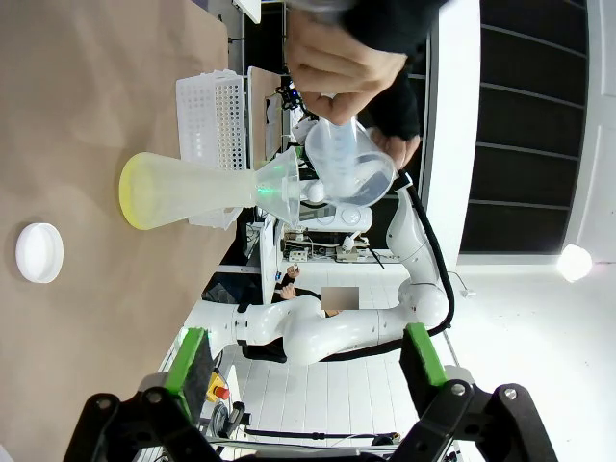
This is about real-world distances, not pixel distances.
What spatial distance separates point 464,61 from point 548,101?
1.61 meters

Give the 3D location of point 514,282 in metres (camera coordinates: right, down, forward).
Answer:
(3.124, 0.680, 4.562)

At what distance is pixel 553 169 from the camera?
4471mm

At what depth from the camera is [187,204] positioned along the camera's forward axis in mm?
408

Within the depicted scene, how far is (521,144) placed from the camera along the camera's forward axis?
4311 millimetres

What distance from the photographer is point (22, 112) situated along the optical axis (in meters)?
0.21

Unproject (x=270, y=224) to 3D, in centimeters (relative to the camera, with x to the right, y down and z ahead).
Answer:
(-22.5, -7.9, 219.7)

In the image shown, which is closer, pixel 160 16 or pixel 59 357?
pixel 59 357

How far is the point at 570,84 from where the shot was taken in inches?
150.38

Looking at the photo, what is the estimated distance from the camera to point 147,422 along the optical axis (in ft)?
0.28

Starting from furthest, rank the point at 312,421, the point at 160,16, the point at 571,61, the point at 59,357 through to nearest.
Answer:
1. the point at 571,61
2. the point at 312,421
3. the point at 160,16
4. the point at 59,357

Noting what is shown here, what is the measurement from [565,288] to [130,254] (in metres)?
5.77

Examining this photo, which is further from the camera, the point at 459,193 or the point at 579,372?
the point at 459,193

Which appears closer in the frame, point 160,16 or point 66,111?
point 66,111

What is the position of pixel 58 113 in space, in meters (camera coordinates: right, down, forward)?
(-0.236, -0.118, 0.256)

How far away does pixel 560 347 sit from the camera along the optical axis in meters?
3.21

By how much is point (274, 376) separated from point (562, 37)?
5.99 metres

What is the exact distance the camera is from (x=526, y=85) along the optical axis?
389.6cm

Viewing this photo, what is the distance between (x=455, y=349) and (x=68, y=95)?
3.96 meters

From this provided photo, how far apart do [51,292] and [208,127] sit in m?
0.38

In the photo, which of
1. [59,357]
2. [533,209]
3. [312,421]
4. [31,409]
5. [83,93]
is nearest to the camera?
[31,409]

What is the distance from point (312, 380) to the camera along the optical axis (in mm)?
3216

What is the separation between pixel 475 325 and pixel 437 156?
2.24m
